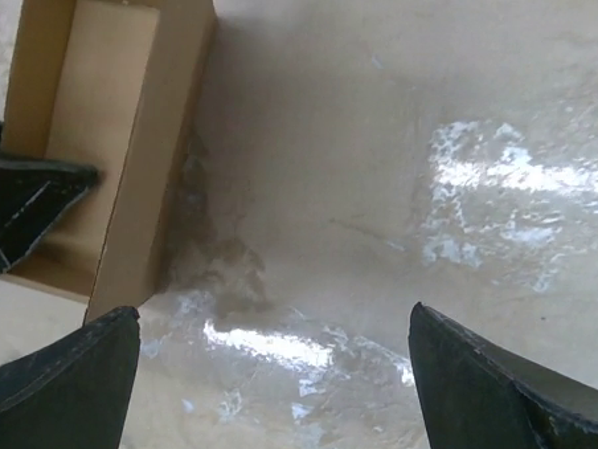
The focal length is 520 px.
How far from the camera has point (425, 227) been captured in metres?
0.277

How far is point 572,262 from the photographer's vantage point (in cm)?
25.2

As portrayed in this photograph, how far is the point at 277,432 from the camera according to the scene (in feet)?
0.999

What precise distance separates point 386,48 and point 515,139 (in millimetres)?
83

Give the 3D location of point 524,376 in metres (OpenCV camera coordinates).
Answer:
(0.039, 0.027, 0.091)

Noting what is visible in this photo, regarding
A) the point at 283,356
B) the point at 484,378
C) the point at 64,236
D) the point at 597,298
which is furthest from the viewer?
the point at 64,236

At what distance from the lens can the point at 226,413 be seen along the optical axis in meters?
0.317

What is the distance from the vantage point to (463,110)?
0.892 feet

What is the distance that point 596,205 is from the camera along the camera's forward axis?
0.818ft

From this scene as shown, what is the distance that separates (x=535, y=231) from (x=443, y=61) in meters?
0.098

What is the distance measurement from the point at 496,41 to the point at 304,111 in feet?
0.344

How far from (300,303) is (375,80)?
5.16 inches

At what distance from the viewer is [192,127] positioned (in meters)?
0.329

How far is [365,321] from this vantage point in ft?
0.943

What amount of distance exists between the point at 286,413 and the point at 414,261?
118 millimetres

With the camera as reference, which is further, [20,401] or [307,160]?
[307,160]

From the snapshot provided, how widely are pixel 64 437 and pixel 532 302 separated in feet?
0.752

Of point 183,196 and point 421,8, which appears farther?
point 183,196

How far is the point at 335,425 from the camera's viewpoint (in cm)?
29.2

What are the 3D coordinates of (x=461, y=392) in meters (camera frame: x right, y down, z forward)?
(0.033, 0.034, 0.105)

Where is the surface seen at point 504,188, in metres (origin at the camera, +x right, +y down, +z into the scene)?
(0.102, -0.018, 0.264)

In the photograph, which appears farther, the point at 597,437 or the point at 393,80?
the point at 393,80

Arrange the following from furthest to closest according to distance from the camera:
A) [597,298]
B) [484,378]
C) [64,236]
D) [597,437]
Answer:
[64,236], [597,298], [484,378], [597,437]
